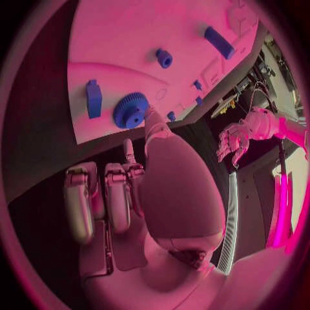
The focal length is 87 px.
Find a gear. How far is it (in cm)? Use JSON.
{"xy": [131, 109], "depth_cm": 11.9}
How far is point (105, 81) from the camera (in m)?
0.072
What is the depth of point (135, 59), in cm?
6.1
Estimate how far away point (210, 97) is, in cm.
32.9
